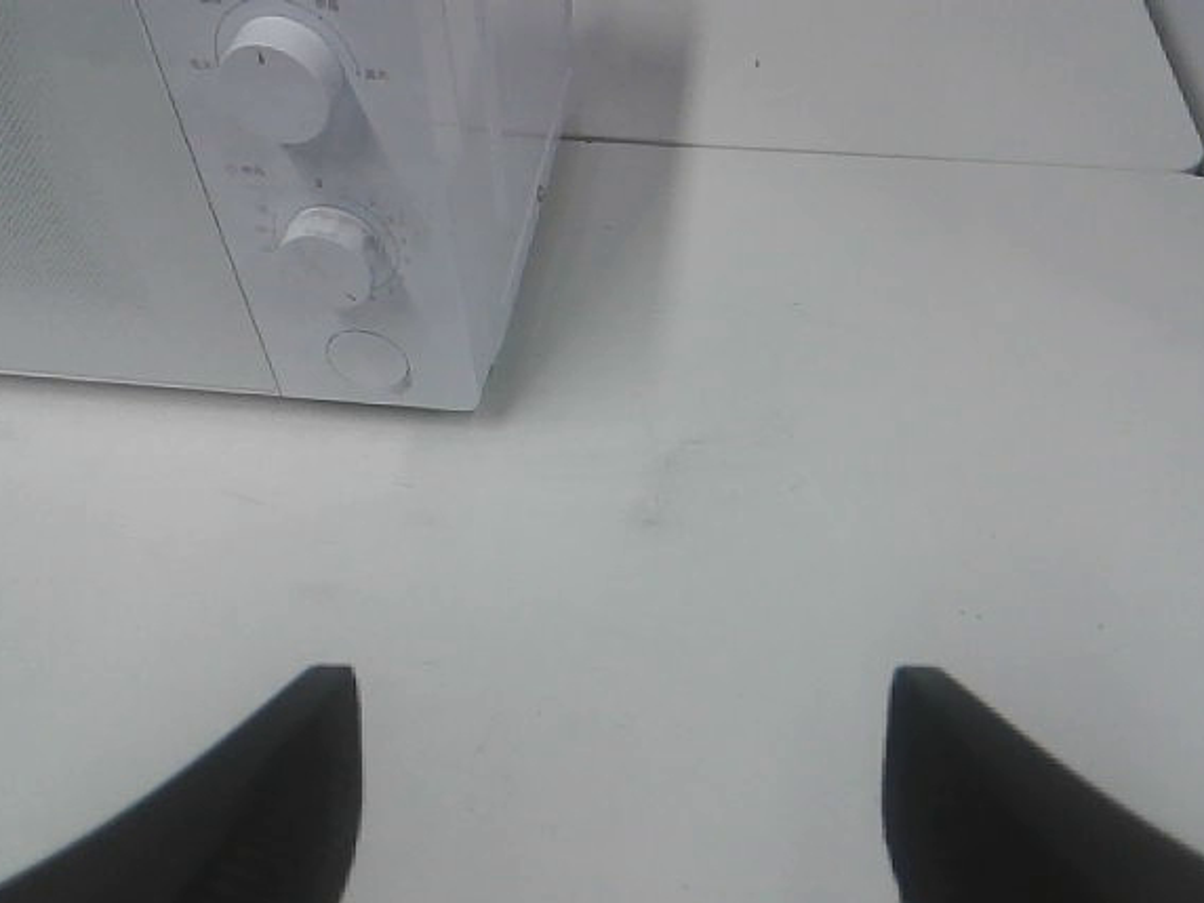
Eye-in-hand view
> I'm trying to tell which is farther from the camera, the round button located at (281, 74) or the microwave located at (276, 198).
the microwave
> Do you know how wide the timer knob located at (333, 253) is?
approximately 3.8 cm
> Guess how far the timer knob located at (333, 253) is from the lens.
approximately 39.4 cm
